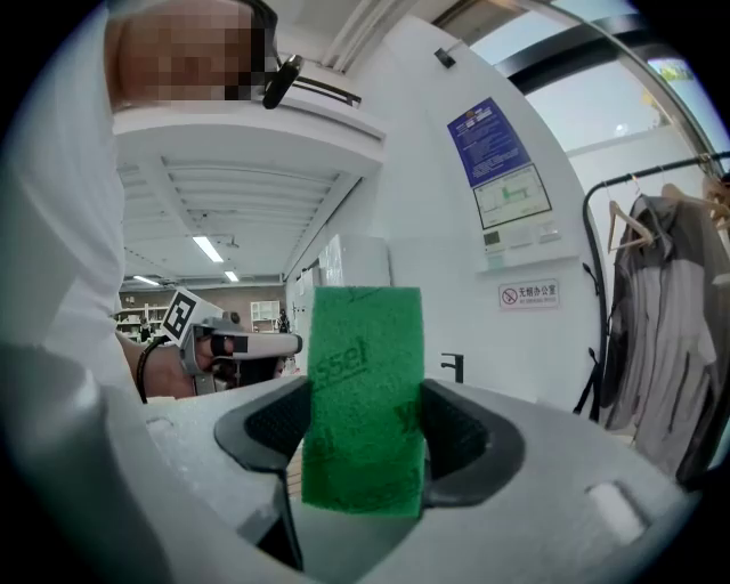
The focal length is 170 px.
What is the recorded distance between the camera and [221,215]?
2008mm

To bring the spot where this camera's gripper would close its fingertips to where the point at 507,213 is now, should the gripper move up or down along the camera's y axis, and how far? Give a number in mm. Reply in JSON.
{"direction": "up", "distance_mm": 369}

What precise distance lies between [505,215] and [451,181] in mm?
386

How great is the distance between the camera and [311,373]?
91 millimetres

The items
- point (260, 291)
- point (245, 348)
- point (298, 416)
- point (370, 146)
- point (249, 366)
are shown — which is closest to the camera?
point (298, 416)

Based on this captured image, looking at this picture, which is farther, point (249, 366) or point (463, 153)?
point (463, 153)

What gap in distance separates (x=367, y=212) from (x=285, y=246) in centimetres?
282.5

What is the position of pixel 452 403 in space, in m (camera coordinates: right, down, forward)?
(0.037, 0.049, 0.062)

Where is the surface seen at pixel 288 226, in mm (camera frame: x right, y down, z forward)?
(-1396, -1130, 2823)

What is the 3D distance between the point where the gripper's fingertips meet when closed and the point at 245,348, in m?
0.133

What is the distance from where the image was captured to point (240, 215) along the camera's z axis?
2.159 m

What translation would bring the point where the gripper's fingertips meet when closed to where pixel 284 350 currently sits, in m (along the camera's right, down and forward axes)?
(-0.084, 0.015, 0.069)

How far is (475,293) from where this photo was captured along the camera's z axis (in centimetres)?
75.7

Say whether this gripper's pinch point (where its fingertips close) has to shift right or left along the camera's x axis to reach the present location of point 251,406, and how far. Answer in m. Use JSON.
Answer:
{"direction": "left", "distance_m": 0.038}

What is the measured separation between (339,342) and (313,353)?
0.017 metres

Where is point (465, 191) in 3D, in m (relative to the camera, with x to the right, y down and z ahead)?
(0.493, -0.487, 0.714)

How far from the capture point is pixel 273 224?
265.0 cm

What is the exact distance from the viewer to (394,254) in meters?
1.246

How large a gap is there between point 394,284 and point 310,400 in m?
1.195

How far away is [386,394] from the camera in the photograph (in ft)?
0.284

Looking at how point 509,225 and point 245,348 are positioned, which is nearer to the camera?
point 245,348

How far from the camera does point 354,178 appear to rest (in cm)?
159.7

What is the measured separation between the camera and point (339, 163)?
1269mm

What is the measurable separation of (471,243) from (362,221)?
112.7cm

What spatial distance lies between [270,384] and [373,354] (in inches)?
2.29

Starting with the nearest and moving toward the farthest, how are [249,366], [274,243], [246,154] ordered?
[249,366] < [246,154] < [274,243]

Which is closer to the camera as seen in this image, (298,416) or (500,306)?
(298,416)
